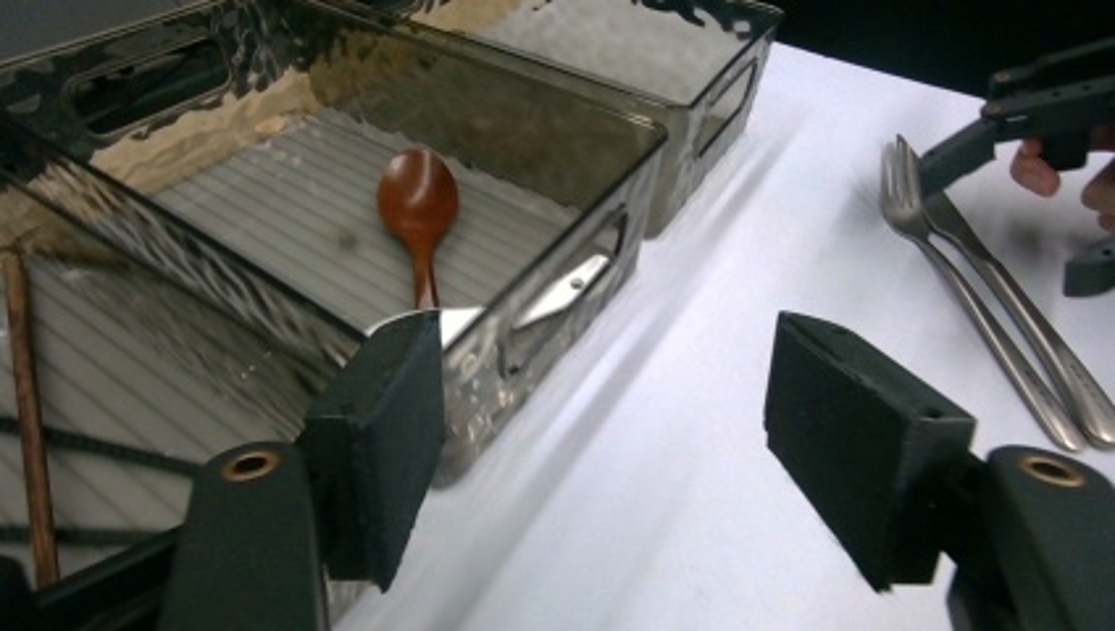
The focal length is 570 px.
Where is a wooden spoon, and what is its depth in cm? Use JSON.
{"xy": [419, 203], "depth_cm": 28.2}
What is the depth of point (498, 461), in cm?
21.5
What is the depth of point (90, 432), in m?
0.210
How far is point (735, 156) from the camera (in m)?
0.366
